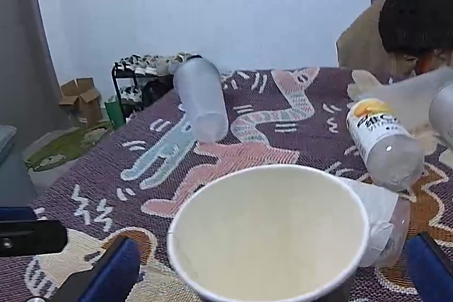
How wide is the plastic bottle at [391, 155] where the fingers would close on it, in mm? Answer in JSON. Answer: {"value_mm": 58}
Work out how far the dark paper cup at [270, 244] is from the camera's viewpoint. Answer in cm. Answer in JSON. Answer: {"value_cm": 17.9}
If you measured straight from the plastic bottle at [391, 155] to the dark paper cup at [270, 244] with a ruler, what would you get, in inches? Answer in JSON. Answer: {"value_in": 8.0}
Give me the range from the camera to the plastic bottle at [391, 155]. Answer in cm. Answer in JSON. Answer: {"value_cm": 33.5}
